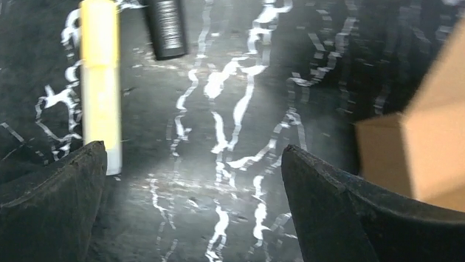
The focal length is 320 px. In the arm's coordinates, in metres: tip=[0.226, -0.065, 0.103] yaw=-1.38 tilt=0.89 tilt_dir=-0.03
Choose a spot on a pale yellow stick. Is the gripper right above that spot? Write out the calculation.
Pale yellow stick: at (98, 9)
Going straight down, the gripper lands at: (161, 134)
Gap right in the picture ≈ -0.045 m
Gap up in the picture ≈ 0.083 m
Picture right, in the arm's axes = (cos(yaw), sin(yaw)) = (cos(-1.38), sin(-1.38)) = (0.190, -0.982)
Picture up, in the arm's axes = (-sin(yaw), cos(yaw)) = (0.982, 0.190)
Move = gap right × picture right + gap up × picture up = -0.045 × (0.190, -0.982) + 0.083 × (0.982, 0.190) = (0.073, 0.060) m
Goal = tip + move = (0.226, -0.065) + (0.073, 0.060) = (0.299, -0.005) m
Length of the move = √(0.073² + 0.060²) = 0.094 m
Lined up (within 0.02 m)? 0.094 ≥ 0.02, so no
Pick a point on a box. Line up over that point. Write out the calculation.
Box: at (437, 149)
Going straight down, the gripper lands at: (161, 134)
Gap right in the picture ≈ 0.266 m
Gap up in the picture ≈ -0.019 m
Picture right, in the arm's axes = (cos(yaw), sin(yaw)) = (cos(-1.38), sin(-1.38)) = (0.190, -0.982)
Picture up, in the arm's axes = (-sin(yaw), cos(yaw)) = (0.982, 0.190)
Move = gap right × picture right + gap up × picture up = 0.266 × (0.190, -0.982) + (-0.019) × (0.982, 0.190) = (0.032, -0.265) m
Goal = tip + move = (0.226, -0.065) + (0.032, -0.265) = (0.258, -0.330) m
Length of the move = √(0.032² + (-0.265)²) = 0.267 m
Lined up before moving (within 0.02 m)? 0.267 ≥ 0.02, so no
